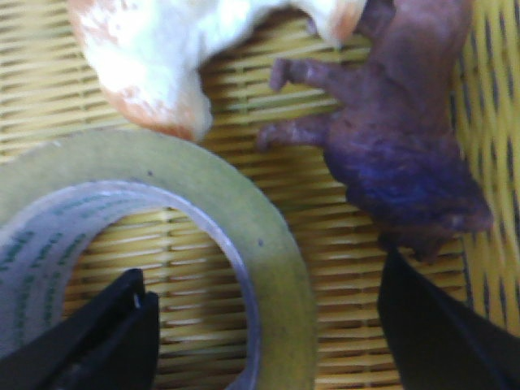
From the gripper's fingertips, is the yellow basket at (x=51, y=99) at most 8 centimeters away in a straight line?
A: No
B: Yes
A
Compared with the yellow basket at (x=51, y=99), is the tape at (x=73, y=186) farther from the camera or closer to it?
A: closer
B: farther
A
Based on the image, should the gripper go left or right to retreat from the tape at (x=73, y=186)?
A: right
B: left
A
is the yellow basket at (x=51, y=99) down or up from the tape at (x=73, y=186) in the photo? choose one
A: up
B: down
A
